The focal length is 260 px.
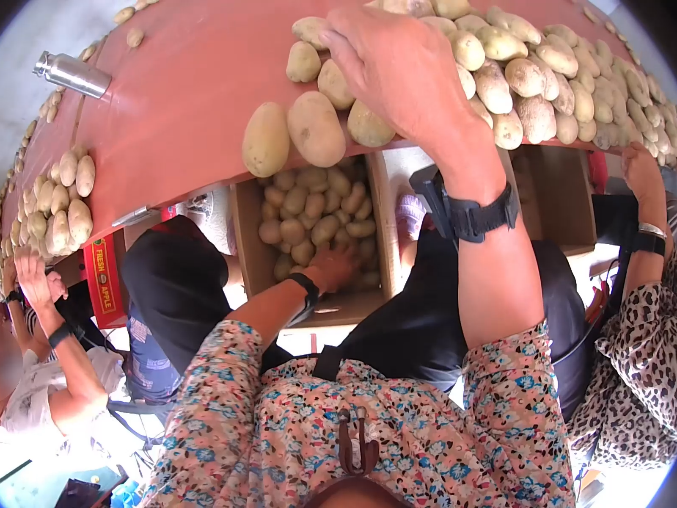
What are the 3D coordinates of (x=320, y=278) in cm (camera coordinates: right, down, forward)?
(-3.1, 4.1, 43.8)

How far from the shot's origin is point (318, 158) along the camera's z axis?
0.269 meters

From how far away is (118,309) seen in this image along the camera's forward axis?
64.7 cm

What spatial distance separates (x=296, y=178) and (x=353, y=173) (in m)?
0.130

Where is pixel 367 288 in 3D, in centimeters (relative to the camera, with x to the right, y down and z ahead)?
(7.5, 8.8, 66.4)

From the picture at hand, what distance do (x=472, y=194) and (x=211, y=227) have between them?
75.7cm

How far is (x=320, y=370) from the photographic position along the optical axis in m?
0.323

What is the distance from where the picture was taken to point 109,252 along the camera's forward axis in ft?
2.127

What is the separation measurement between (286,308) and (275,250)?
0.294 meters

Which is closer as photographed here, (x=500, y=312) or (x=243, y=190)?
(x=500, y=312)

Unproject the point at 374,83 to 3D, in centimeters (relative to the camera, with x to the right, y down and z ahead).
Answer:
(2.3, -10.5, 13.5)

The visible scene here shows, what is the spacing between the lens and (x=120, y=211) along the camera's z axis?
34.8cm

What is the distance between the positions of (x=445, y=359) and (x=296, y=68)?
419 mm

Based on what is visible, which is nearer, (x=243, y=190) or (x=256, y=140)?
(x=256, y=140)

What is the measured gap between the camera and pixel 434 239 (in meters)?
0.319

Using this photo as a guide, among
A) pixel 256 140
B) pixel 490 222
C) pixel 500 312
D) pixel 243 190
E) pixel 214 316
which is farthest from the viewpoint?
pixel 243 190

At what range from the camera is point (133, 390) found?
0.431 m

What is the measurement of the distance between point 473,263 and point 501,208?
56mm

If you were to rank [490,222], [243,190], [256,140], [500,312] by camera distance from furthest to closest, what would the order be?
[243,190] → [256,140] → [500,312] → [490,222]

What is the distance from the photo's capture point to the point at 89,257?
0.552 metres

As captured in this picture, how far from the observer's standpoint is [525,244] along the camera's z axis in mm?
173

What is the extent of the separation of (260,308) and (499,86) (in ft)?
1.393
